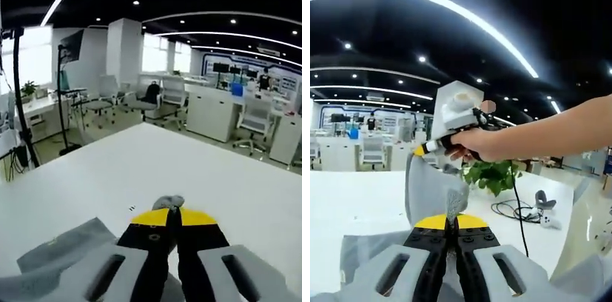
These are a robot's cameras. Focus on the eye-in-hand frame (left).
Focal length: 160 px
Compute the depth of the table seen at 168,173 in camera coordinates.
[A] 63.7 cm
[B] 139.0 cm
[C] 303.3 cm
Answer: [A]
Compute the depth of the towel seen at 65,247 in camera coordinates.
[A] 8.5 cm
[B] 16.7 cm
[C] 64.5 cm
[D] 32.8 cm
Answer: [D]
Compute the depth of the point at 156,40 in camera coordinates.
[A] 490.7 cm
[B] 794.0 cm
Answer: [A]
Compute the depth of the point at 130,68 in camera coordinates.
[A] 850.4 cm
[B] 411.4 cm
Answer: [B]
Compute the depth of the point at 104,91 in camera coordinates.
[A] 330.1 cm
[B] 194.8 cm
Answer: [A]
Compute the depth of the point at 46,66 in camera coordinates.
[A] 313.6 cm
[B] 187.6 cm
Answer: [A]
